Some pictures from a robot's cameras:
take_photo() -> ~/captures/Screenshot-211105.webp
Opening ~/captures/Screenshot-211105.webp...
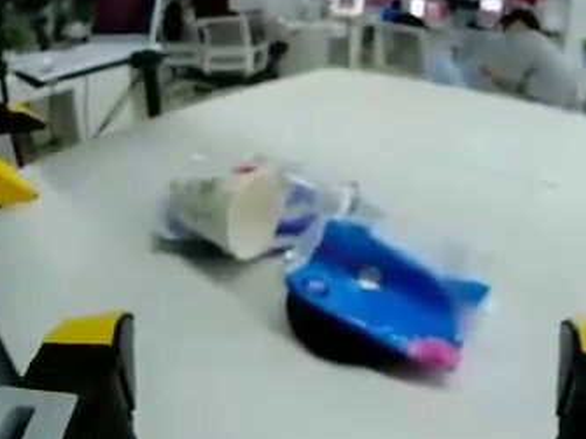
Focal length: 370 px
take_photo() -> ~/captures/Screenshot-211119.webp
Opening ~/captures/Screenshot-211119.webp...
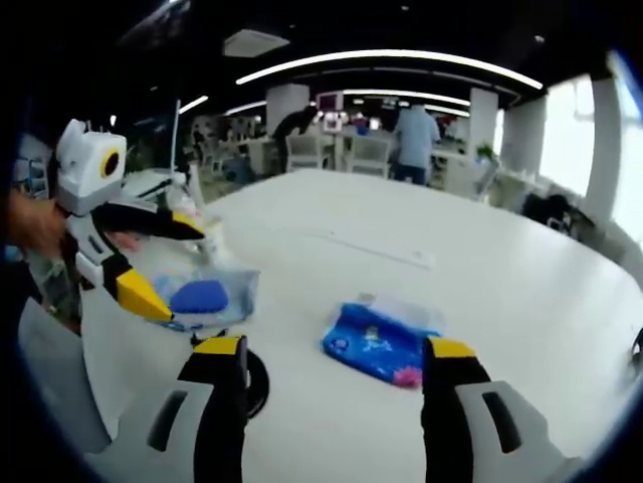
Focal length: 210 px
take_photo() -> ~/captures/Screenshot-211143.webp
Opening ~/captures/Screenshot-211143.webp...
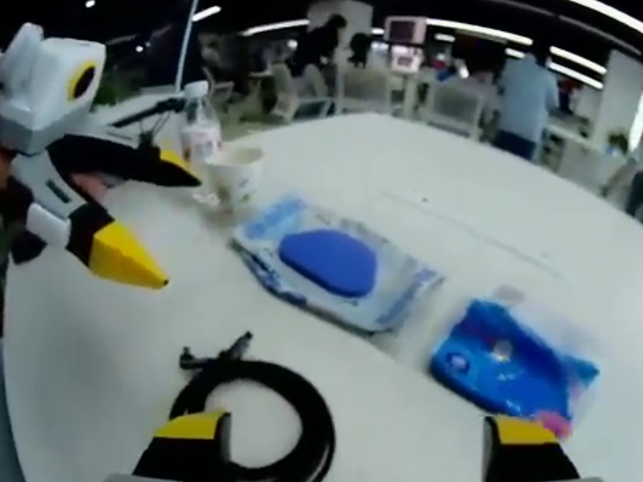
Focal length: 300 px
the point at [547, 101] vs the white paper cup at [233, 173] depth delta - 139.7 centimeters
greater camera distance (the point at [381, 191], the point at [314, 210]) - the point at [381, 191]
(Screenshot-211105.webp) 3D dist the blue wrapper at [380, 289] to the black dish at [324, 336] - 5.3 centimeters
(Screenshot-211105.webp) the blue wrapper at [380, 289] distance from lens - 26.1 centimeters
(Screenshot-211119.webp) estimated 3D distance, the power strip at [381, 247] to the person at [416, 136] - 224.0 centimeters
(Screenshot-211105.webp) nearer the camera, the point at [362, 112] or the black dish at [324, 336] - the black dish at [324, 336]
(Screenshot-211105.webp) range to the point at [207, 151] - 56.1 centimeters
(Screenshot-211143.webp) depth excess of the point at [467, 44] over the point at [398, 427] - 228.4 centimeters
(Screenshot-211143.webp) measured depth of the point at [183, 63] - 50.4 centimeters
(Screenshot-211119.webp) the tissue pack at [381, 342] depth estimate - 23.4 centimeters
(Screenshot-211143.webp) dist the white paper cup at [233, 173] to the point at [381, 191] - 23.2 centimeters
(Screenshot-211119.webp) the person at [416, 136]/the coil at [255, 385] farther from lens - the person
